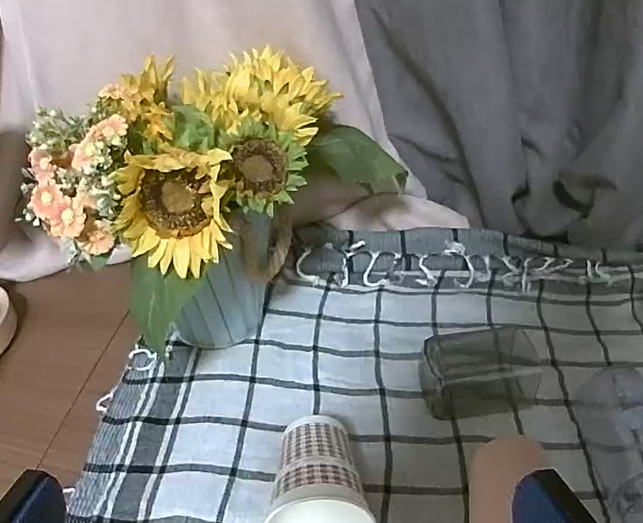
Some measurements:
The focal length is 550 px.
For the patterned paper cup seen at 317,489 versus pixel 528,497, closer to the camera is pixel 528,497.
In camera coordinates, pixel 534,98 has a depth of 520 mm.
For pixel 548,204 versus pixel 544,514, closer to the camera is pixel 544,514.
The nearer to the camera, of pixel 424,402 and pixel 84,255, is pixel 84,255.
